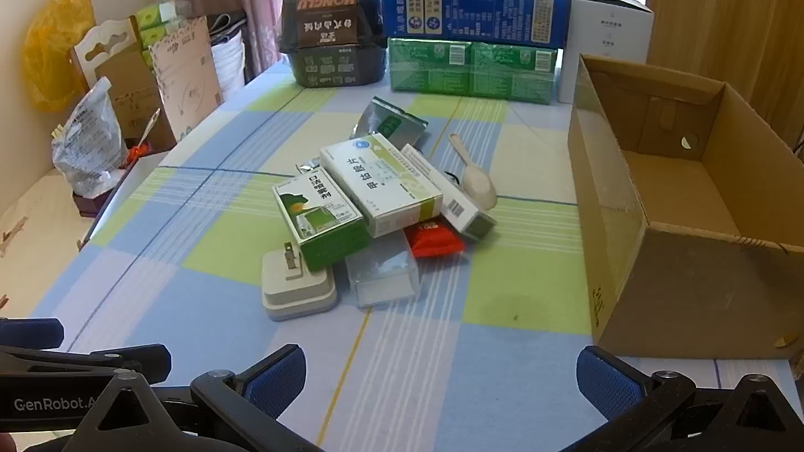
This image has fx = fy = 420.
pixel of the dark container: <332, 39>
